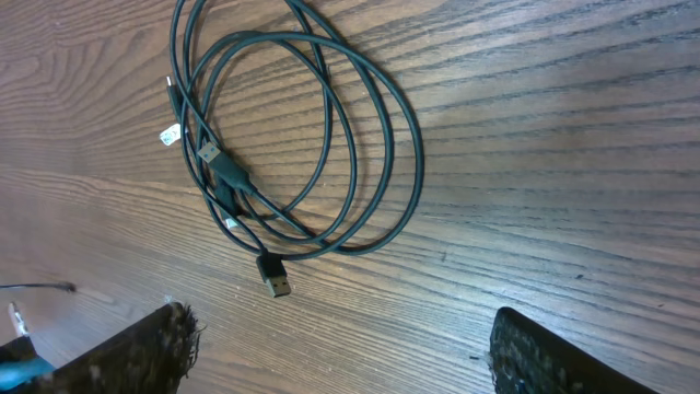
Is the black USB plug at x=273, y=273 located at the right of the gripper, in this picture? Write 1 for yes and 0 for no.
0
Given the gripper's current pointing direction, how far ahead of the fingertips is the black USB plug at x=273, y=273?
4.8 in
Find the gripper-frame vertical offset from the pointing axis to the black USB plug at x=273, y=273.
2.9 in down
